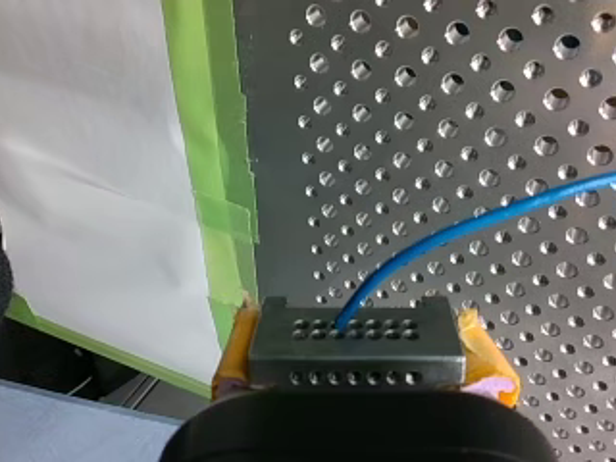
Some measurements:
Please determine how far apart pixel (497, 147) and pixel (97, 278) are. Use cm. I'd say 35.9cm.
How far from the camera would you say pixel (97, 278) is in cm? Around 48.5cm.
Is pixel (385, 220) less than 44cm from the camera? yes
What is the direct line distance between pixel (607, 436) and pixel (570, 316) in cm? It comes to 8.8cm.
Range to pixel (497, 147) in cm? 23.9cm, roughly.
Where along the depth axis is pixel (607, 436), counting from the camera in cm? Close to 30.8cm.
